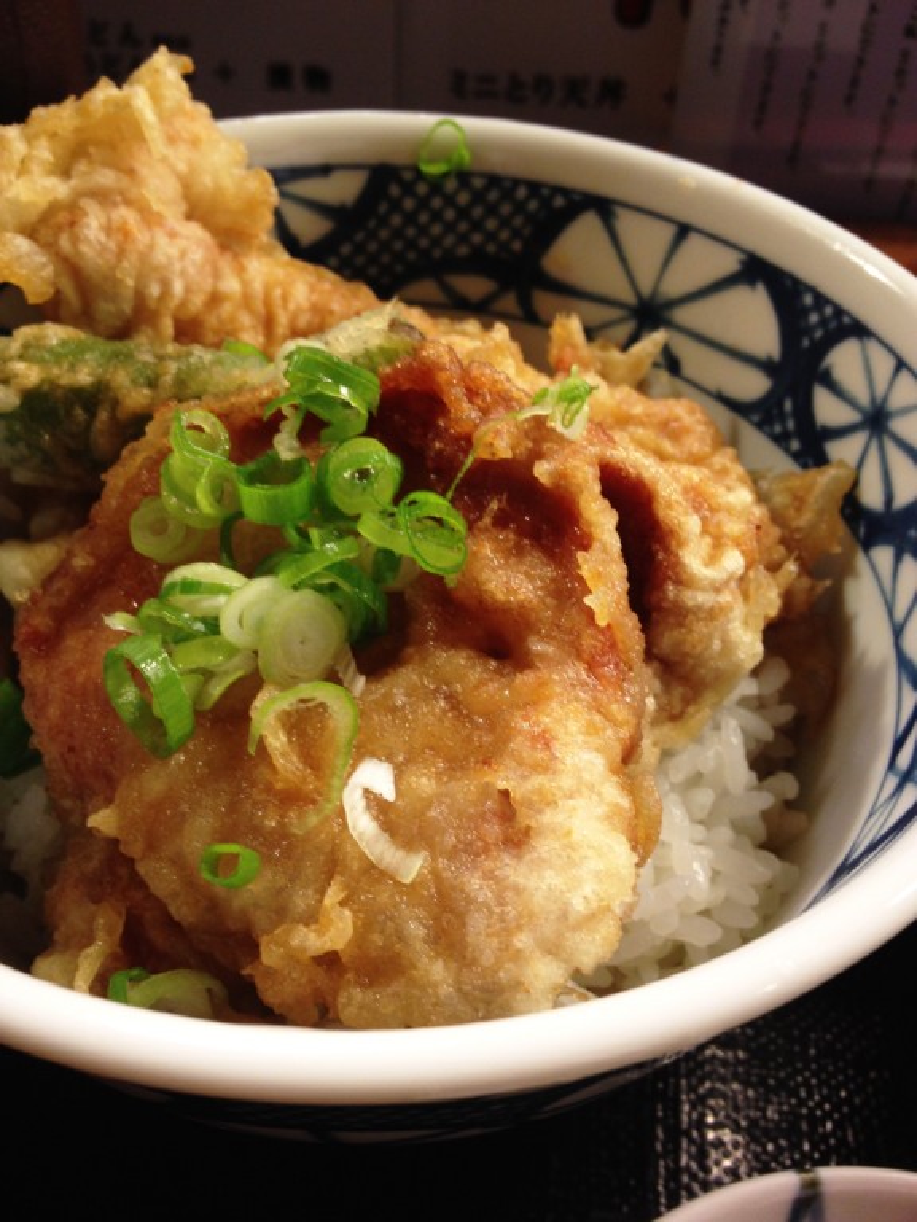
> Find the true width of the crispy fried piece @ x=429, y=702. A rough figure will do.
0.08 m
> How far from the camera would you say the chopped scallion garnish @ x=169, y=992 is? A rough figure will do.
0.20 m
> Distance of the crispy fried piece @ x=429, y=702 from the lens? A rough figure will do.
0.20 m
